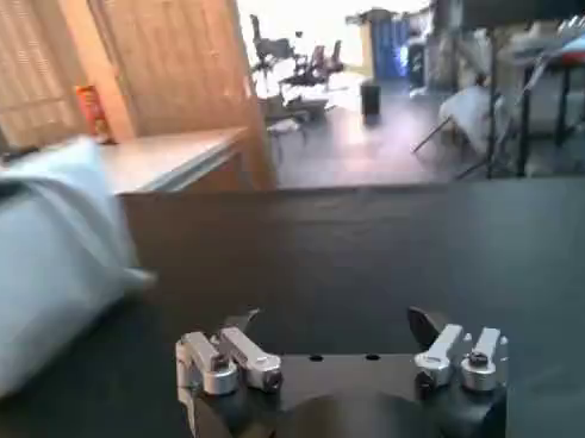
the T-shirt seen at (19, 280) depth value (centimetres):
32.3
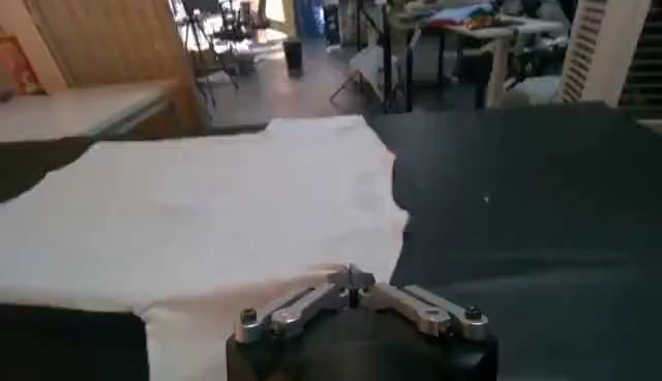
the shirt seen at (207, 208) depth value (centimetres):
46.5
